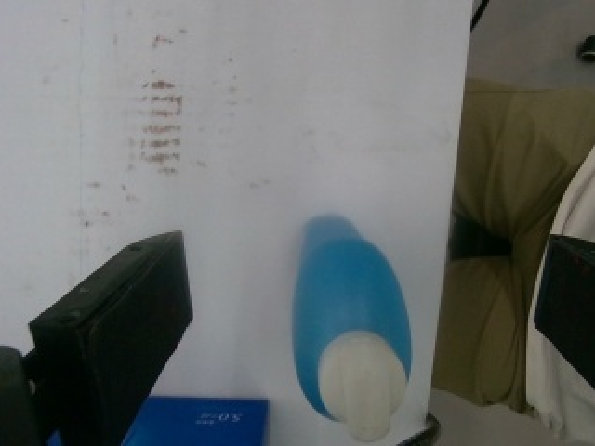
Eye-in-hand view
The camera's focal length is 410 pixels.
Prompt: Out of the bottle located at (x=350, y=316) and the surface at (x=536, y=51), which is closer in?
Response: The bottle located at (x=350, y=316).

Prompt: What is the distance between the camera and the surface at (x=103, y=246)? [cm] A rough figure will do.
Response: Roughly 33 cm.

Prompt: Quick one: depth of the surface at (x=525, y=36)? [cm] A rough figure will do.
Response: Roughly 91 cm.

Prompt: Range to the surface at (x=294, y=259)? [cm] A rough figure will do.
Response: Roughly 33 cm.

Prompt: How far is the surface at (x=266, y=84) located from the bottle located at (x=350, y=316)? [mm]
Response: Roughly 221 mm.

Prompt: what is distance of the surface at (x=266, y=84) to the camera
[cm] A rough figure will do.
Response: Roughly 32 cm.

